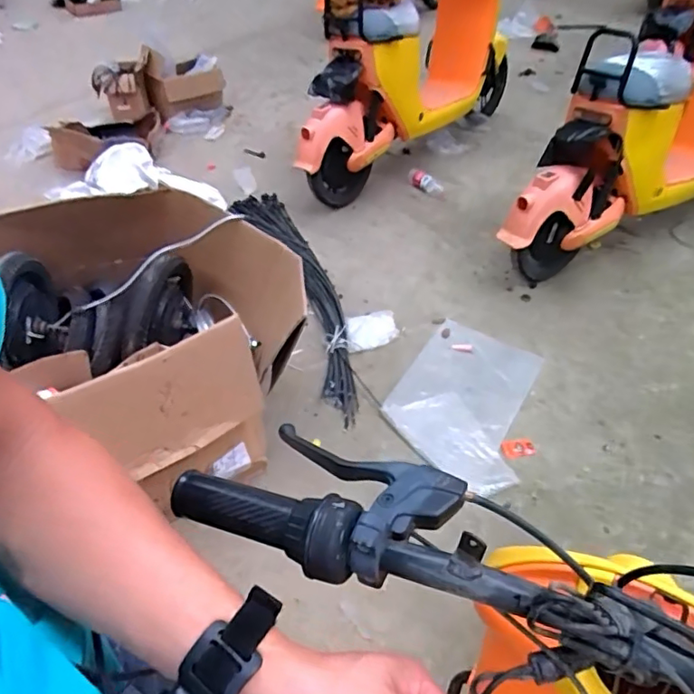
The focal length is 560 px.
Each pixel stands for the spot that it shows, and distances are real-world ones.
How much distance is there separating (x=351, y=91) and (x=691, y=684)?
217.8 centimetres

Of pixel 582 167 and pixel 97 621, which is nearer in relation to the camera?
pixel 97 621

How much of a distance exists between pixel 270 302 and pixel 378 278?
576 millimetres

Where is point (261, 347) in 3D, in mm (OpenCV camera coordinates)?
(-255, 3, 1657)

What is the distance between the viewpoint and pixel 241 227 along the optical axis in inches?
61.84

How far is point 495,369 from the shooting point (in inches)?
72.63

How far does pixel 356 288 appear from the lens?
2095mm

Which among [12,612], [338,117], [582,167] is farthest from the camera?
[338,117]

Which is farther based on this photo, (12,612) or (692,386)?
(692,386)

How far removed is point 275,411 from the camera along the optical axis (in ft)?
5.789

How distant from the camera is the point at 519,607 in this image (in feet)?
1.067

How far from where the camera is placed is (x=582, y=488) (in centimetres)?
153.2

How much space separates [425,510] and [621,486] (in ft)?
4.577

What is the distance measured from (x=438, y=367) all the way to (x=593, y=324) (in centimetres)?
63.4

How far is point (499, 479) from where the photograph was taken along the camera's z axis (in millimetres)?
1516

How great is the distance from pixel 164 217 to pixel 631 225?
6.343 ft

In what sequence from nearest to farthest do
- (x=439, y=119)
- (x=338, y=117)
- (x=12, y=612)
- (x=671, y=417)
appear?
1. (x=12, y=612)
2. (x=671, y=417)
3. (x=338, y=117)
4. (x=439, y=119)

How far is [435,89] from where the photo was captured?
8.867 ft

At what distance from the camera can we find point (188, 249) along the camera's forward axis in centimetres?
163.5

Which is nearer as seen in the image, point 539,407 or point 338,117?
point 539,407

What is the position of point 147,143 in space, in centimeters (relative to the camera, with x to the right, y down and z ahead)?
(-84.1, -85.1, 239.3)

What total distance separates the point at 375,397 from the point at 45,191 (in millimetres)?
1832

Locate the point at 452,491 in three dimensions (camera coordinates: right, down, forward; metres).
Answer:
(0.072, 0.099, 0.374)
